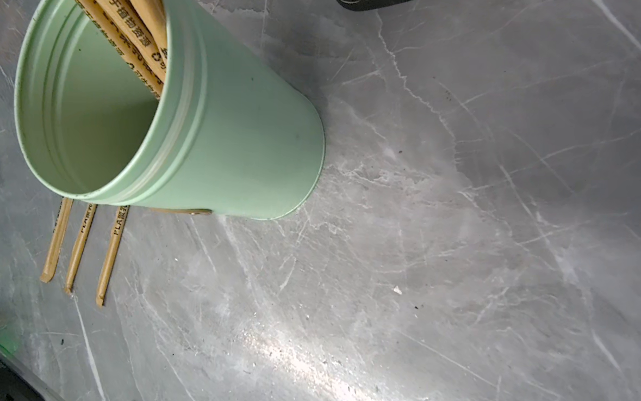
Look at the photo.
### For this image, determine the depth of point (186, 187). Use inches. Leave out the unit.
6.8

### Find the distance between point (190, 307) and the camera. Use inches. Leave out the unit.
12.5

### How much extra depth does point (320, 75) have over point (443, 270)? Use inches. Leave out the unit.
1.9

